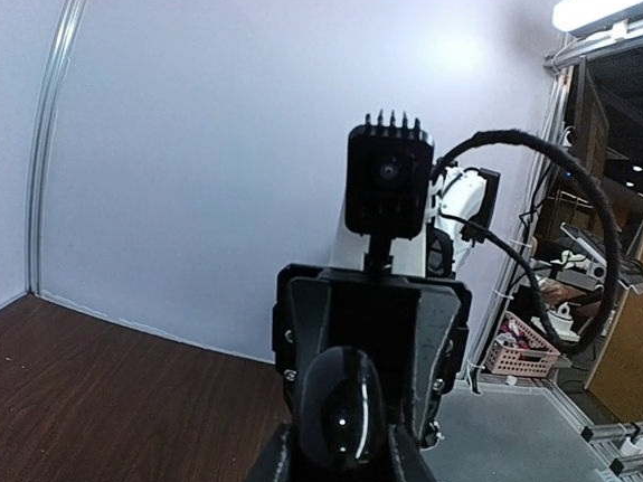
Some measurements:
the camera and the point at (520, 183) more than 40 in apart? No.
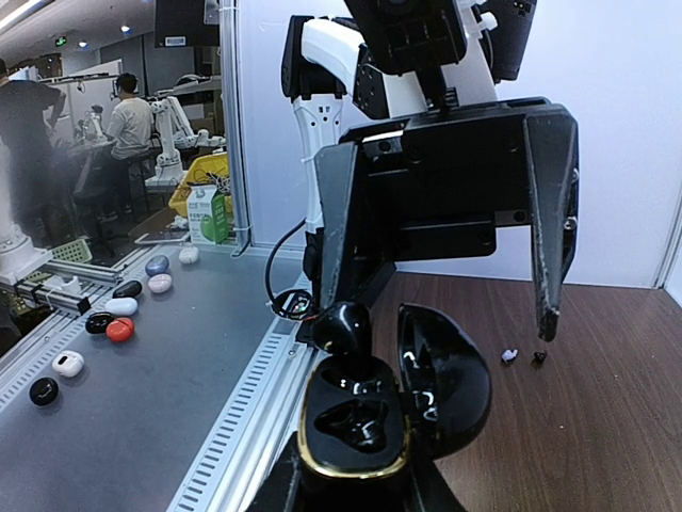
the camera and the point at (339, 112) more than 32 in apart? No.
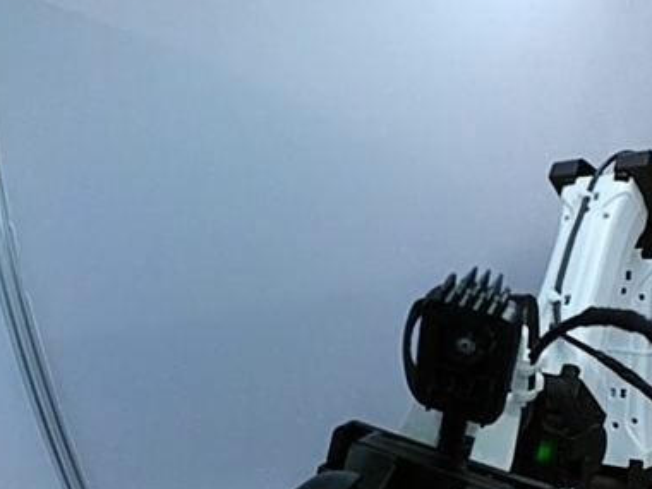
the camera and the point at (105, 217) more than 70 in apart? No.
